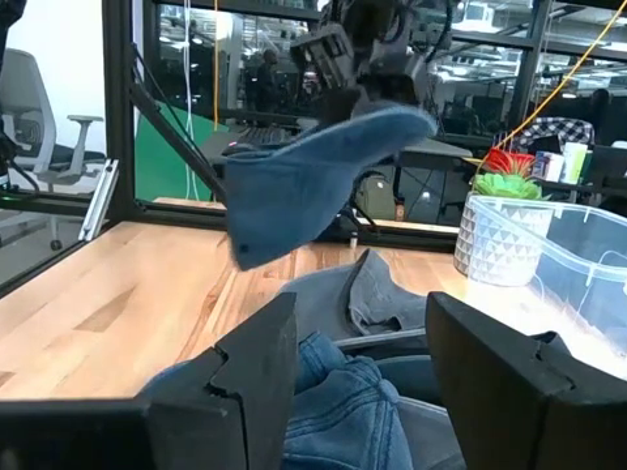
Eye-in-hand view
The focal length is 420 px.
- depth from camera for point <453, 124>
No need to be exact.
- The depth is 3.7 meters.
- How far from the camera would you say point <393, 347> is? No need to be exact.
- Estimated at 0.4 meters.
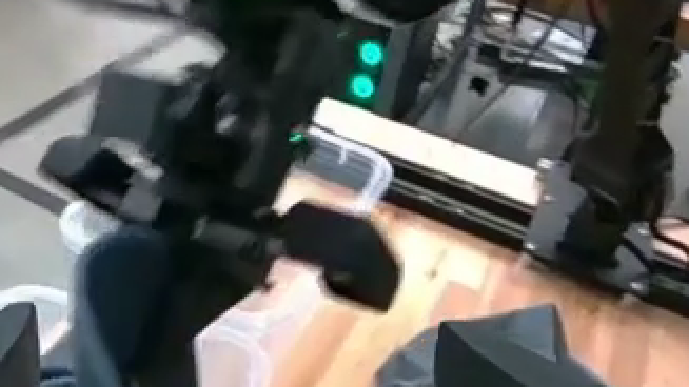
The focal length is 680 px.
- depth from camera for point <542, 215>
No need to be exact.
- The depth is 0.8 meters.
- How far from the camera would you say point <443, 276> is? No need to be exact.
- Estimated at 0.8 meters.
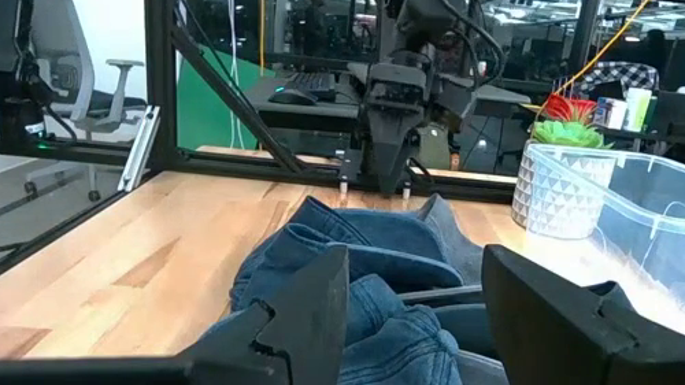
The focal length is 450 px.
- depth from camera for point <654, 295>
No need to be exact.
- The depth is 0.3 meters.
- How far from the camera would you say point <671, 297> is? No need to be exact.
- Estimated at 0.3 meters.
